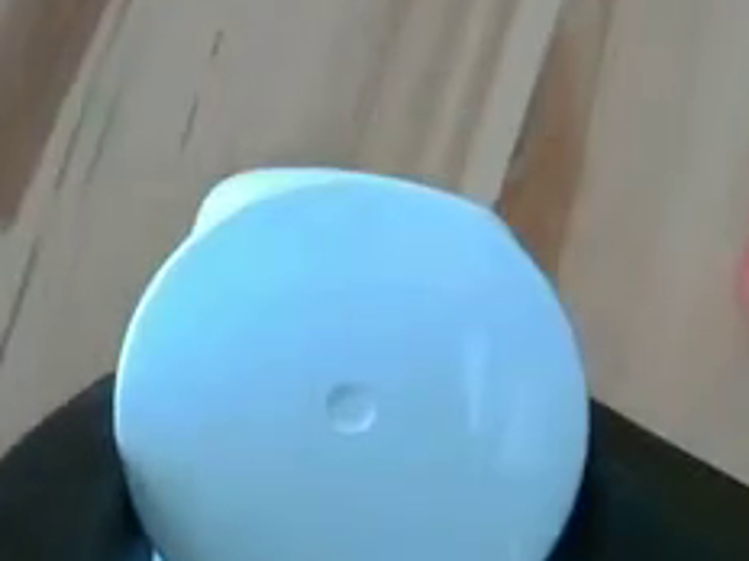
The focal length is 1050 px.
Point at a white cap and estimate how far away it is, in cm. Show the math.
Location: (353, 378)
Endpoints: (117, 415), (585, 415)
Apparent span = 585 - 117 = 468 px
Physical span ≈ 3.8 cm
Distance = focal length · physical span / apparent span = 1050 · 3.8 / 468 = 8.5 cm
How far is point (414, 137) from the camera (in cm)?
21.2
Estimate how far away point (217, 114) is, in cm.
20.9
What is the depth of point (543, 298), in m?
0.085
